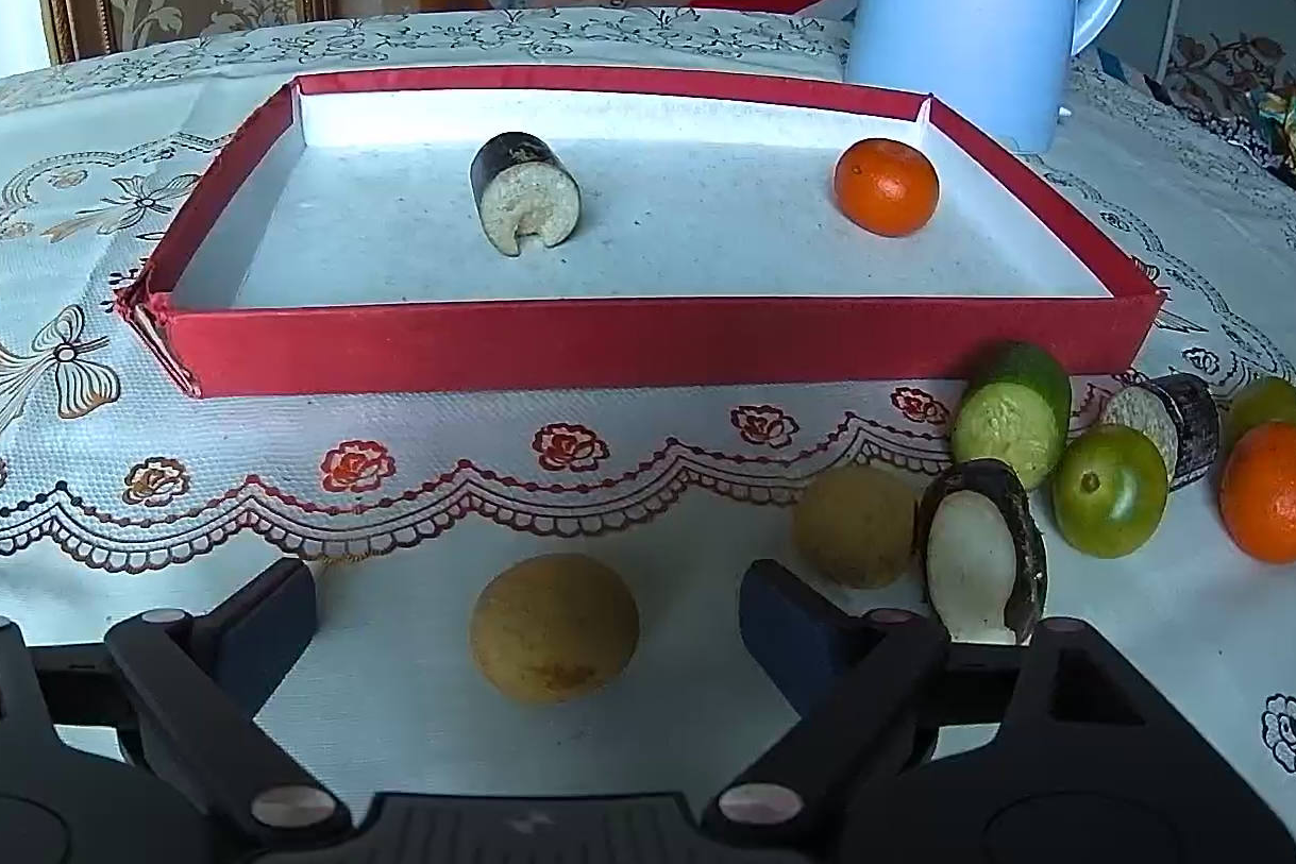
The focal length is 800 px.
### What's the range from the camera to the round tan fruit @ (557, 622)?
13.6 centimetres

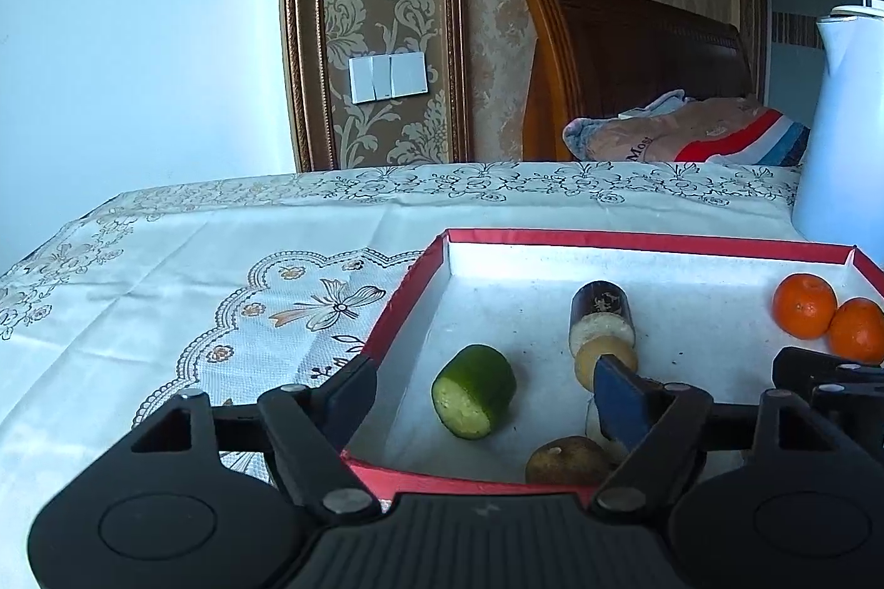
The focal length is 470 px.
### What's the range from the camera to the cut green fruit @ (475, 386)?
18.8 centimetres

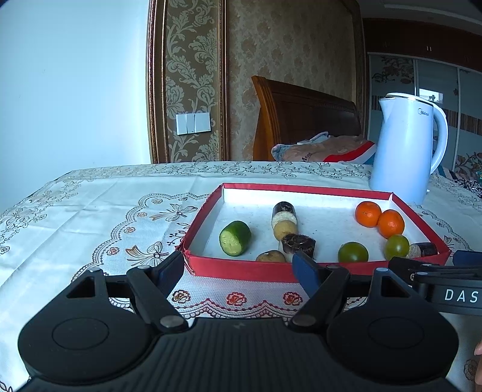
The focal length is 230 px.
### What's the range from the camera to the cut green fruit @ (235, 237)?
24.6 centimetres

